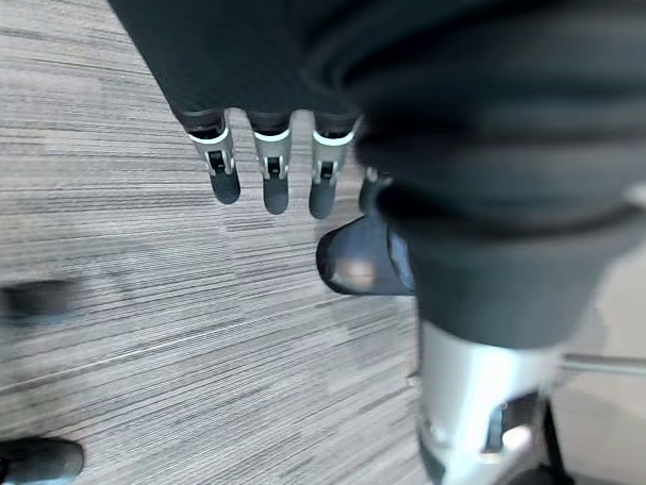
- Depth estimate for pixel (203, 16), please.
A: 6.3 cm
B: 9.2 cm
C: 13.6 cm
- A
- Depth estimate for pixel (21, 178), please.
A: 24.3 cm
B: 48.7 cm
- B
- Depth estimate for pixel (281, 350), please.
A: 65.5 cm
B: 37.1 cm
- A
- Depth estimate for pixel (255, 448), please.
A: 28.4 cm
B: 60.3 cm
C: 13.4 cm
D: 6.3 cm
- B
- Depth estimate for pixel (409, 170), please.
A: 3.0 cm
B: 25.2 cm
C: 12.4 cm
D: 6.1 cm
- D
